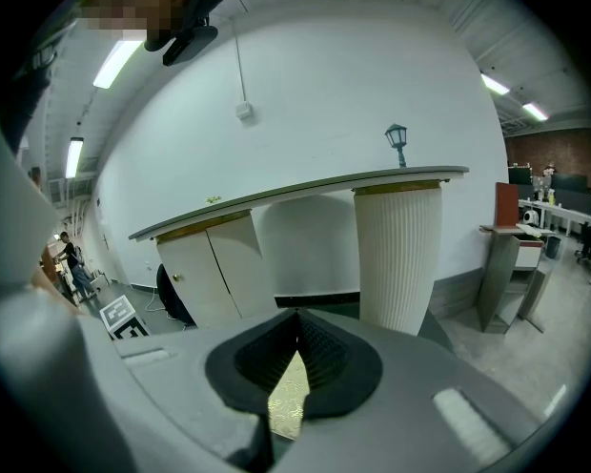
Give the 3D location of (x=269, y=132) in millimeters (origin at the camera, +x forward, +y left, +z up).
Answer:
(682, 144, 571)

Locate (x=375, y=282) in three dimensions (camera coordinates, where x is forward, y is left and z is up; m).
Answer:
(0.415, -0.256, -0.149)

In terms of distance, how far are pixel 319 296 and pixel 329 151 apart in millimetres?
867

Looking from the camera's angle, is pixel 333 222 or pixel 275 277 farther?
pixel 275 277

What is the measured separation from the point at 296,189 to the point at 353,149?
1.914 feet

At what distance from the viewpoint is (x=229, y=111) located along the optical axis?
26.31 inches

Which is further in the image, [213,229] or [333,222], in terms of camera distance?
[333,222]

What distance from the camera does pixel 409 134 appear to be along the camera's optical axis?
55.4cm

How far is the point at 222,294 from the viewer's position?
0.414 metres

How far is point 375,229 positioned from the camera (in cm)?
36.8

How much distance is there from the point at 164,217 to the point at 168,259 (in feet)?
3.269

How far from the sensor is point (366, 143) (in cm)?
62.0

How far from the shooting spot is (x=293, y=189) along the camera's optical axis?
27.9cm

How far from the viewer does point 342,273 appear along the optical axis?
0.841 metres

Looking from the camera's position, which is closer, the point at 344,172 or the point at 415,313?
the point at 415,313

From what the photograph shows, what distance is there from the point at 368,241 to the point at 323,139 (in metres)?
0.575

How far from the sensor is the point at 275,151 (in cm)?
70.9

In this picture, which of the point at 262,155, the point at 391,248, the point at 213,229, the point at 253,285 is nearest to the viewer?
the point at 391,248

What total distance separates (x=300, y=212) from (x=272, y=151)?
1.219ft

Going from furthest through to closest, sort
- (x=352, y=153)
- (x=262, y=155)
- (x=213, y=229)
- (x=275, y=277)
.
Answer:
(x=275, y=277), (x=262, y=155), (x=352, y=153), (x=213, y=229)

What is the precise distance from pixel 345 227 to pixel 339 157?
0.370 m

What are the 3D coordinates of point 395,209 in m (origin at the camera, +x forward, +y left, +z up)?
(0.308, -0.244, 0.067)

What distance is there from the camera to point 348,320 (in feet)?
0.265
